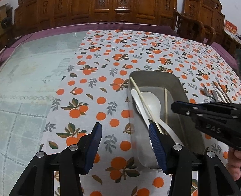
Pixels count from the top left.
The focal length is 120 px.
The grey metal tray located at (181,87) and the spot at pixel (144,136) are 13.7 cm apart.
The spot at pixel (158,153) and the spot at pixel (111,10) are 131.4 cm apart.
The distance from the camera to the grey metal tray located at (181,87) is 24.2 cm.
Seen from the camera, the spot at pixel (92,172) lies at a depth of 17.5 cm.
The spot at pixel (158,153) is at a depth of 8.1 cm.
Along the camera's viewing axis, the spot at pixel (111,10) is 98.0 cm out.
From the spot at pixel (44,18) to the spot at pixel (92,172) it is 158.1 cm.
